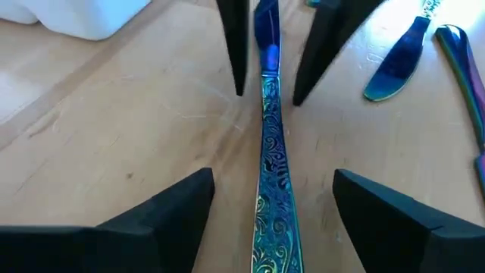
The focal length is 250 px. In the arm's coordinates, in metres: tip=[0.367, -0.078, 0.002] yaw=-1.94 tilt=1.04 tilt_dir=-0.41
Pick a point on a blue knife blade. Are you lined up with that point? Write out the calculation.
Blue knife blade: pixel (396, 68)
Spot straight below the gripper: (267, 182)
Gap right in the picture ≈ 0.092 m
Gap up in the picture ≈ 0.085 m
Picture right, in the arm's axes = (cos(yaw), sin(yaw)) = (cos(-1.94), sin(-1.94)) = (-0.361, -0.933)
Picture up, in the arm's axes = (-sin(yaw), cos(yaw)) = (0.933, -0.361)
Move = gap right · picture right + gap up · picture up = 0.092 · (-0.361, -0.933) + 0.085 · (0.933, -0.361) = (0.046, -0.117) m
Target = tip + move = (0.367, -0.078) + (0.046, -0.117) = (0.413, -0.195) m
Distance to move = √(0.046² + (-0.117)²) = 0.126 m
Lined up (within 0.02 m)? 0.126 ≥ 0.02, so no
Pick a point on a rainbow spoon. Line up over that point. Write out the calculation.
Rainbow spoon: pixel (450, 34)
Spot straight below the gripper: (267, 182)
Gap right in the picture ≈ 0.145 m
Gap up in the picture ≈ 0.123 m
Picture right, in the arm's axes = (cos(yaw), sin(yaw)) = (cos(-1.94), sin(-1.94)) = (-0.361, -0.933)
Picture up, in the arm's axes = (-sin(yaw), cos(yaw)) = (0.933, -0.361)
Move = gap right · picture right + gap up · picture up = 0.145 · (-0.361, -0.933) + 0.123 · (0.933, -0.361) = (0.062, -0.180) m
Target = tip + move = (0.367, -0.078) + (0.062, -0.180) = (0.429, -0.258) m
Distance to move = √(0.062² + (-0.180)²) = 0.190 m
Already lined up (within 0.02 m)? 0.190 ≥ 0.02, so no
